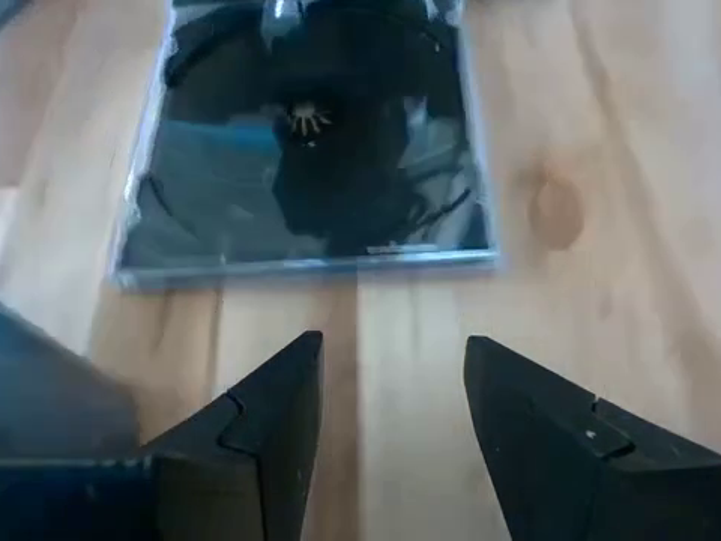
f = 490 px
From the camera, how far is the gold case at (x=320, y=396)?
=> No gold case in this image
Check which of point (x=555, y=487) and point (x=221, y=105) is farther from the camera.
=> Point (x=221, y=105)
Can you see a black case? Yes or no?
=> Yes
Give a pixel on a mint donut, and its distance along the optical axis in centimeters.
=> Not in this picture
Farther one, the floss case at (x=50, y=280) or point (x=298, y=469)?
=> Not in the image
